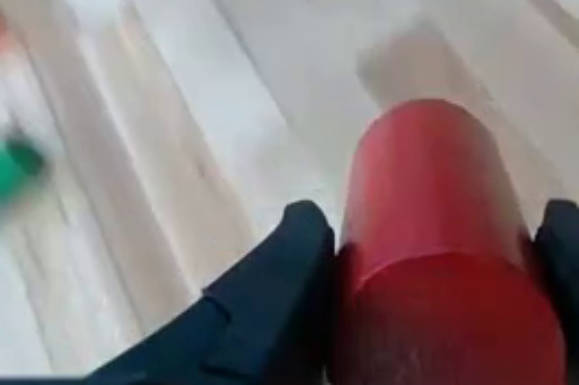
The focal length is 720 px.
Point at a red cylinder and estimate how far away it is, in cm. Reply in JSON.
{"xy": [439, 273], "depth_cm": 8.3}
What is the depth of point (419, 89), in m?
0.352
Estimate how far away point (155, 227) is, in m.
0.376
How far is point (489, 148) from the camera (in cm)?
12.3
